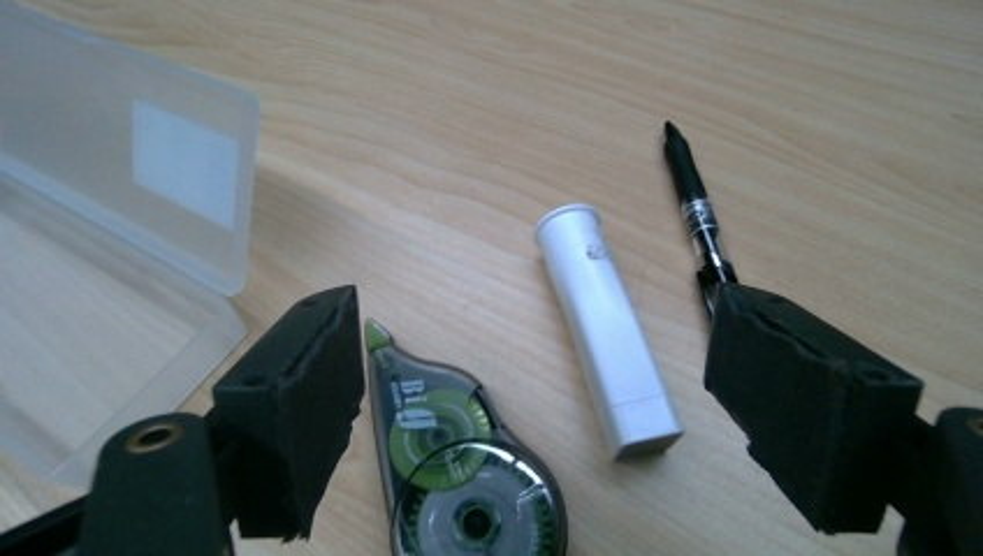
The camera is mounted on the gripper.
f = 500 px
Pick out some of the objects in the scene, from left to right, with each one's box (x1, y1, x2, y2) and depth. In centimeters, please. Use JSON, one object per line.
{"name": "green correction tape", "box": [364, 320, 566, 556], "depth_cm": 14.3}
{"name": "white cylindrical tube", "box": [536, 204, 682, 459], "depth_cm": 15.0}
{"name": "black pen", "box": [663, 123, 737, 317], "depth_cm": 20.4}

